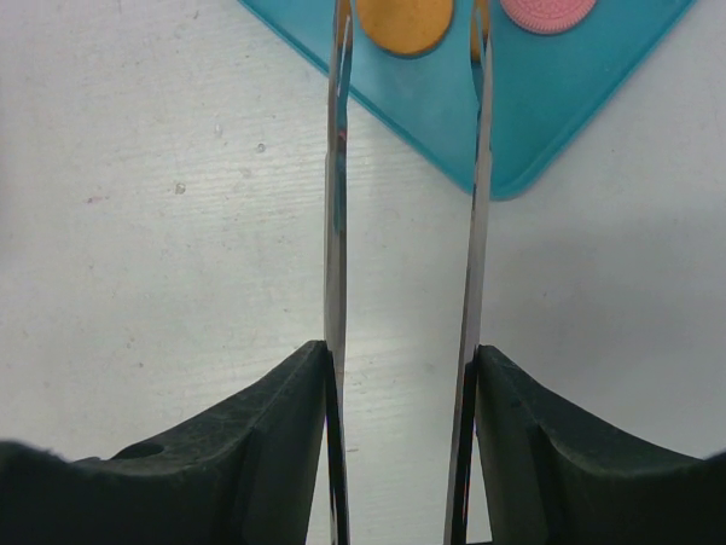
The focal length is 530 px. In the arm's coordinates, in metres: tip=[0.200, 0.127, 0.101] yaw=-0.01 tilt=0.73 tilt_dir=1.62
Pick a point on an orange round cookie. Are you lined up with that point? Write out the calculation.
Orange round cookie: at (404, 24)
Going straight down, the gripper lands at: (412, 297)
Gap right in the picture ~ -0.003 m
Gap up in the picture ~ 0.119 m
Picture right, in the arm's axes = (cos(yaw), sin(yaw)) = (cos(-0.01), sin(-0.01)) = (1.000, -0.010)
Picture up, in the arm's axes = (-sin(yaw), cos(yaw)) = (0.010, 1.000)
Move = gap right * picture right + gap up * picture up = -0.003 * (1.000, -0.010) + 0.119 * (0.010, 1.000) = (-0.002, 0.119) m
New position = tip + move = (0.200, 0.127) + (-0.002, 0.119) = (0.198, 0.246) m
Length of the move = sqrt((-0.002)**2 + 0.119**2) = 0.119 m
Lined up (within 0.02 m)? 0.119 >= 0.02, so no
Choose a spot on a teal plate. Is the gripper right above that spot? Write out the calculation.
Teal plate: at (561, 73)
Going straight down, the gripper lands at: (412, 297)
Gap right in the picture ~ 0.065 m
Gap up in the picture ~ 0.101 m
Picture right, in the arm's axes = (cos(yaw), sin(yaw)) = (cos(-0.01), sin(-0.01)) = (1.000, -0.010)
Picture up, in the arm's axes = (-sin(yaw), cos(yaw)) = (0.010, 1.000)
Move = gap right * picture right + gap up * picture up = 0.065 * (1.000, -0.010) + 0.101 * (0.010, 1.000) = (0.066, 0.100) m
New position = tip + move = (0.200, 0.127) + (0.066, 0.100) = (0.266, 0.227) m
Length of the move = sqrt(0.066**2 + 0.100**2) = 0.120 m
Lined up (within 0.02 m)? 0.120 >= 0.02, so no
